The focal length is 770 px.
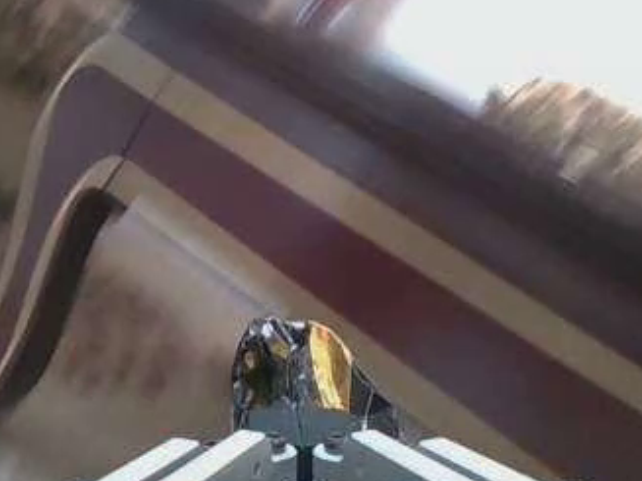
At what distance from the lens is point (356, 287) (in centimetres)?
55.5

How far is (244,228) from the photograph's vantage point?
0.599 metres

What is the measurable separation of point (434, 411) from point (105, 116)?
0.380 meters

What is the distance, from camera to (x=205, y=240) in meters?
0.617

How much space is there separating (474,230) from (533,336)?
0.254 feet

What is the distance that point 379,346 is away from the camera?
1.795 ft

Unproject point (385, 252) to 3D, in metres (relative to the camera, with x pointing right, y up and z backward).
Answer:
(0.044, -0.008, -0.545)

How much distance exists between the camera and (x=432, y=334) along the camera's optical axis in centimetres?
53.1

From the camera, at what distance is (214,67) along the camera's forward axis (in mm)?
608

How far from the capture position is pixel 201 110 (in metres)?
0.616

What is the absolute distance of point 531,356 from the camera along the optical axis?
19.81 inches

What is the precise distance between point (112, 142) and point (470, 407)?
376 millimetres

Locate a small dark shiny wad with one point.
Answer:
[303, 368]

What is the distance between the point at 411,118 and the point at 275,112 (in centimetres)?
11.3

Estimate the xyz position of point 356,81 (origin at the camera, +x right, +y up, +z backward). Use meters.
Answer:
(0.023, 0.109, -0.533)
